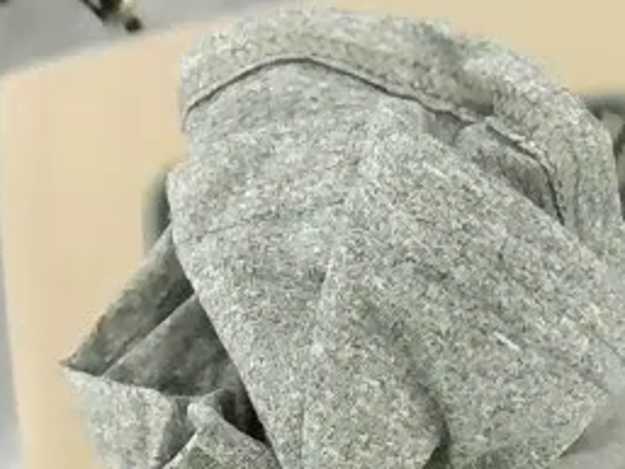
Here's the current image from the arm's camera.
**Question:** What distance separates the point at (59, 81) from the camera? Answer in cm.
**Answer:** 53.6 cm.

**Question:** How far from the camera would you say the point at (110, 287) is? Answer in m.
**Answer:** 0.507 m.

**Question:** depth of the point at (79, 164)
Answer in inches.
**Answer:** 20.6 in.

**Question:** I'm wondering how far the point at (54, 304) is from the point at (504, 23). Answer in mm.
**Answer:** 311 mm.

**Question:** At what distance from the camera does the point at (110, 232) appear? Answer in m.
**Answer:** 0.513 m.

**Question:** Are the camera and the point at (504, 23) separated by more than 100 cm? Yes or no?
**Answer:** No.

